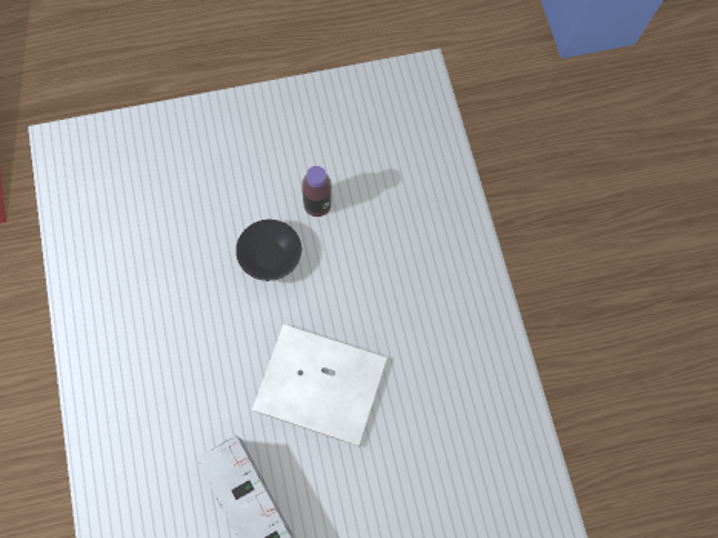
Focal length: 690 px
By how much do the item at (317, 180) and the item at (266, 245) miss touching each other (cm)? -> 4.4
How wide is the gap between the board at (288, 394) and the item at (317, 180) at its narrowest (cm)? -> 19.2
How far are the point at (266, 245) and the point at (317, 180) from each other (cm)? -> 14.3
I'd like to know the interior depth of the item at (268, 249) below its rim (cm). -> 2.6
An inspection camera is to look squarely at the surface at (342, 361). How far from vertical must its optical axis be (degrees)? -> 1
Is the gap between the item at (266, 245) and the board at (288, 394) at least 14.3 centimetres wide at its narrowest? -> no
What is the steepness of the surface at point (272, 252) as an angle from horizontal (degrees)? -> 1
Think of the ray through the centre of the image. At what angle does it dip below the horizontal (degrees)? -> 69
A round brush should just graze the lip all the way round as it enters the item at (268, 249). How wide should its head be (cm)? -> 10.1
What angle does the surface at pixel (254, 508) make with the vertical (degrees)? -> 90
